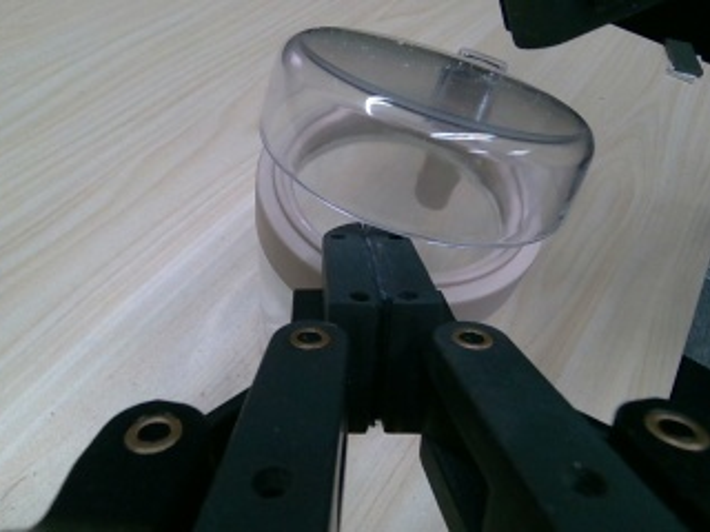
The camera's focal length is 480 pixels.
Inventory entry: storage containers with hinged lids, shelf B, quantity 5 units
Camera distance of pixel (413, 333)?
approx. 8.3 cm
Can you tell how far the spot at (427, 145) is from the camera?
approx. 12.5 cm
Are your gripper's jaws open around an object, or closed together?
They are closed together, with nothing visible between them.
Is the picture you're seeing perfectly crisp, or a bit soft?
A bit soft
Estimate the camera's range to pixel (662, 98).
approx. 35.9 cm
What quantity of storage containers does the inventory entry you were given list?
5 units
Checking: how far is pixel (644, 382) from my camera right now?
approx. 21.7 cm
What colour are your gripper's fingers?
Black
